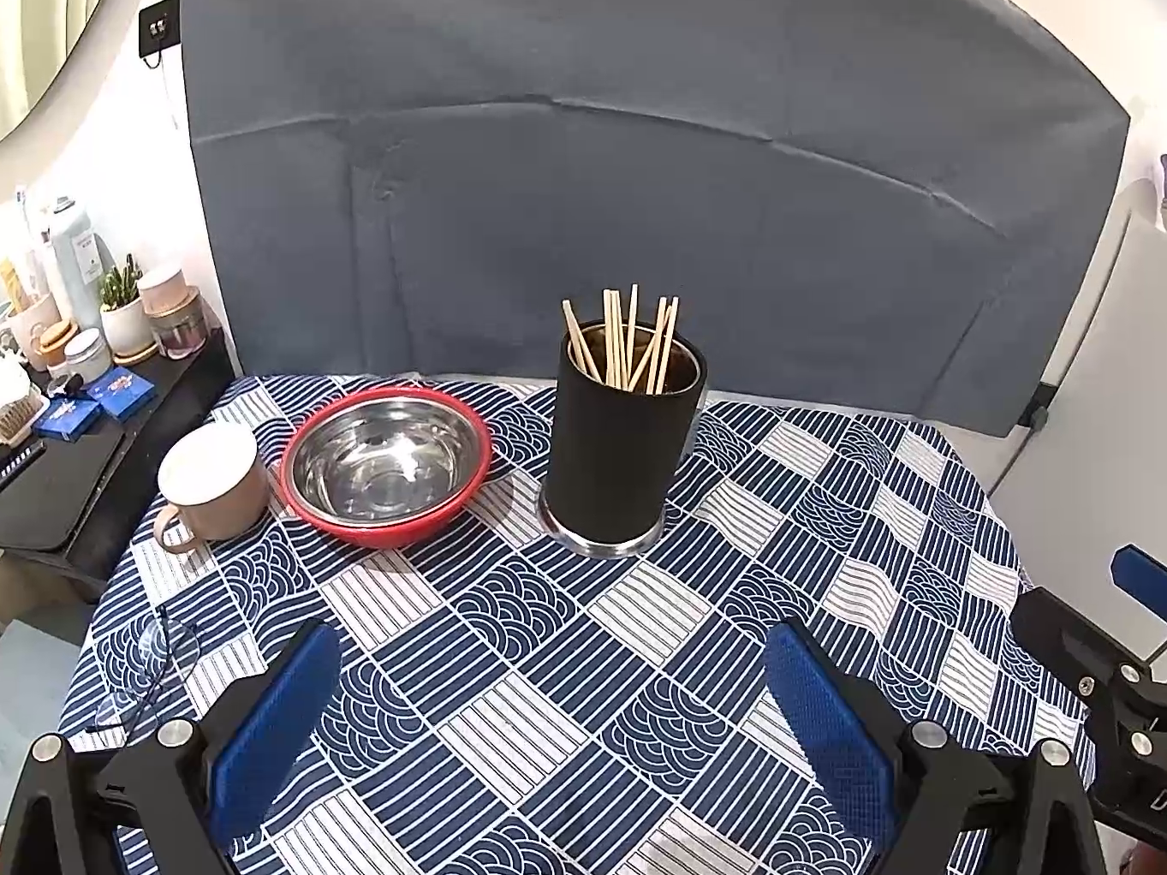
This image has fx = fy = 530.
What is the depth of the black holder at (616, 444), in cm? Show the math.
True span ≈ 9.9 cm
Opposite edges: (551, 434), (681, 452)
Apparent span = √((681 - 551)² + (452 - 434)²) = 131 px
Distance = focal length · true span / apparent span = 530 · 9.9 / 131 = 40.1 cm
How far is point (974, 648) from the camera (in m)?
0.375
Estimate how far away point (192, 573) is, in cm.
38.3
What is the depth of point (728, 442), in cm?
56.3
